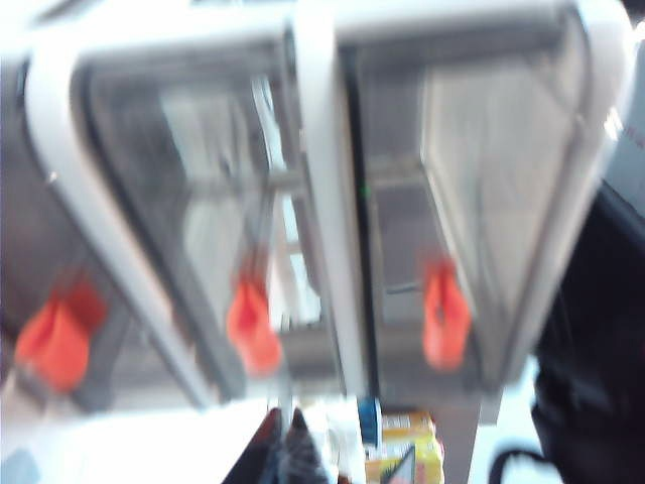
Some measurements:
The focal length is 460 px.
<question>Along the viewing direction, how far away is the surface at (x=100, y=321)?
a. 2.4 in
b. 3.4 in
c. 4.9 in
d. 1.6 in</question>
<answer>c.</answer>
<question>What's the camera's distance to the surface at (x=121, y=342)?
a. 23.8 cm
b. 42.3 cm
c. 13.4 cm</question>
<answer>c.</answer>
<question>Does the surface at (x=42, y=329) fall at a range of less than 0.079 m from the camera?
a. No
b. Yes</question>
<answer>a.</answer>
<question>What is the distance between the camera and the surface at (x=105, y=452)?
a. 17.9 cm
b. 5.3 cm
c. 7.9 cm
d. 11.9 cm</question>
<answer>a.</answer>
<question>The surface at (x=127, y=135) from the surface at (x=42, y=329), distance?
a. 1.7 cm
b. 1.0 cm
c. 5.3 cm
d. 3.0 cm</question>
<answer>c.</answer>
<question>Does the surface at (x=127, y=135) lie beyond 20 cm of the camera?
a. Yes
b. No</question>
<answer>b.</answer>
